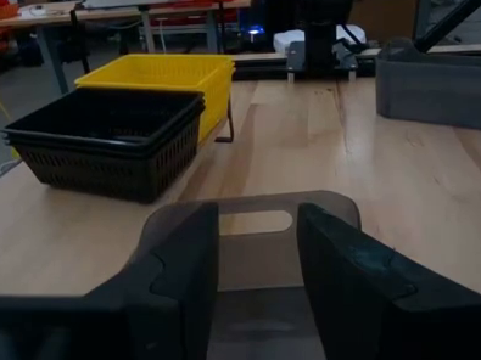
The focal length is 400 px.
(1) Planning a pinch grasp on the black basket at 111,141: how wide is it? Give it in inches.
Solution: Approximately 6.9 inches
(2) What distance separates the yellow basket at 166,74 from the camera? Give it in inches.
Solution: Approximately 20.0 inches
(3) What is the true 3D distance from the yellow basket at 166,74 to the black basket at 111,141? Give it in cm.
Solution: Approximately 22.0 centimetres
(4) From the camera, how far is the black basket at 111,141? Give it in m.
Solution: Approximately 0.309 metres
